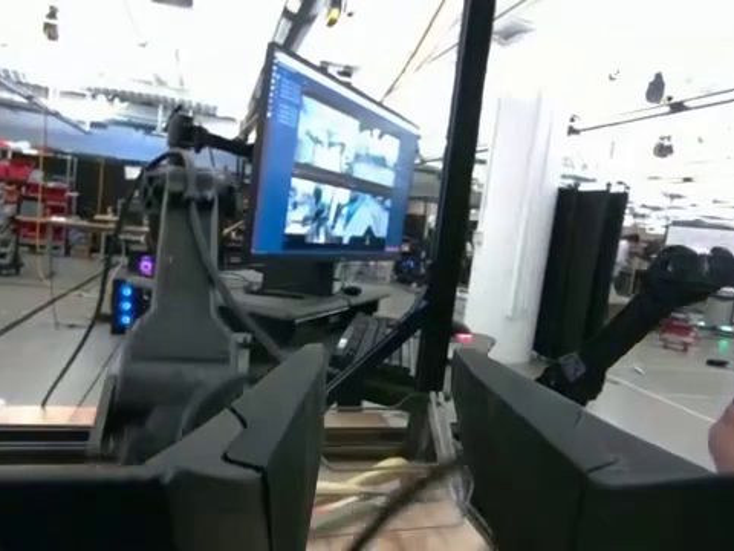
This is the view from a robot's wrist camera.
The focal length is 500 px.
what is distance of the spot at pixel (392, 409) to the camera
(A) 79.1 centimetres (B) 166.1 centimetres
(A)
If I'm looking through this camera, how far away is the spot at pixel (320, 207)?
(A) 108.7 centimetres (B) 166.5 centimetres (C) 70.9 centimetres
(A)
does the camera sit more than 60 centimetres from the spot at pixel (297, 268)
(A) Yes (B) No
(A)
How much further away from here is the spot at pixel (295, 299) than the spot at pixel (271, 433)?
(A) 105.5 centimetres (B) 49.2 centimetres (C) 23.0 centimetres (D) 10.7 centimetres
(A)
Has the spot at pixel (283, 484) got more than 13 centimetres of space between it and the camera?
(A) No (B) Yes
(A)
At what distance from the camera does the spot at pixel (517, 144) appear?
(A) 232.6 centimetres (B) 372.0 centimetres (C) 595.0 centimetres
(B)
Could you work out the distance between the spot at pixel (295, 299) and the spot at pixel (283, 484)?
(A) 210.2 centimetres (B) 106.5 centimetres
(B)
